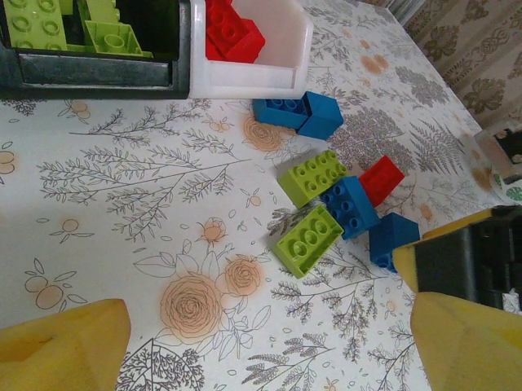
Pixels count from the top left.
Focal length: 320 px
Pick the one farther from the gripper's fingertips: the white bin located at (278, 72) or the green brick located at (303, 246)? Answer: The white bin
which side of the image does the blue lego located at (348, 205) need to move toward to line up with the gripper? Answer: Left
Answer right or left: which side of the gripper is the blue brick located at (289, 113) on in the image? Answer: Right
The white bin located at (278, 72) doesn't move. Which direction in the frame, up or down, does the blue lego located at (348, 205) have to travel to reach it? Answer: Up
Which way in the image, up or down, should the robot move the green brick located at (303, 246) to put it at the blue brick located at (289, 113)? Answer: Up
